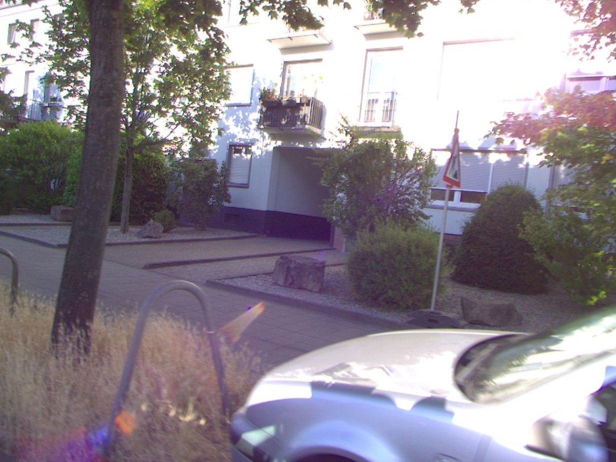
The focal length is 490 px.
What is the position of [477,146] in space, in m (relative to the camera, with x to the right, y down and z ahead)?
(4.75, -2.27, 13.50)

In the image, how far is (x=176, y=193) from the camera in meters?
16.9

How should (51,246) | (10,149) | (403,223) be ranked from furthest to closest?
(10,149), (51,246), (403,223)

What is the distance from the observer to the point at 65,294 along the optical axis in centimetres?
709

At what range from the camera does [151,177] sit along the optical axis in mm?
18949

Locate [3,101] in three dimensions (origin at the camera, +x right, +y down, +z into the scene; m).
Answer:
(-14.20, -5.84, 24.03)

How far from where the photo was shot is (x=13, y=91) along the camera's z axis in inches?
960

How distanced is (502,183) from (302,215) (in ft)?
28.5

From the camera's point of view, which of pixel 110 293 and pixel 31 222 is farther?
pixel 31 222

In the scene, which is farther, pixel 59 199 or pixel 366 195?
pixel 59 199

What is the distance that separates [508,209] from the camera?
34.8 ft

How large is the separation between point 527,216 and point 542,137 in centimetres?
247

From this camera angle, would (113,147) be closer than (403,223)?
Yes

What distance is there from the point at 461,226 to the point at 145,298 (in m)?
9.30

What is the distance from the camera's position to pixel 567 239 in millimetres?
8491

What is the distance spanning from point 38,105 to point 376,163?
2370 cm

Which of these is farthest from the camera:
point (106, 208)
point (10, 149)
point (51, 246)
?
point (10, 149)

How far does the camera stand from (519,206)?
34.9 feet

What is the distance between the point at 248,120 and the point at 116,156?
14.9 metres

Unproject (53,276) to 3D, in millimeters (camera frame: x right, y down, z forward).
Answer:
(-4105, 707, 8239)

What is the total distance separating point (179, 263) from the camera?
10.8m

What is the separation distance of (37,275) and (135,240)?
5.69 metres

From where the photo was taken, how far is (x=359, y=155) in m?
9.76
